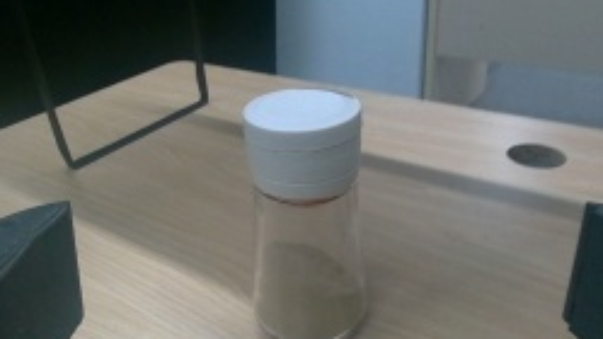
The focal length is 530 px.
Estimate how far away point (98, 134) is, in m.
0.656
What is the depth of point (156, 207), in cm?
49.7
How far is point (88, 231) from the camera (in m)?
0.468
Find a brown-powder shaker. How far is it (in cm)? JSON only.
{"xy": [308, 223], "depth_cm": 29.6}
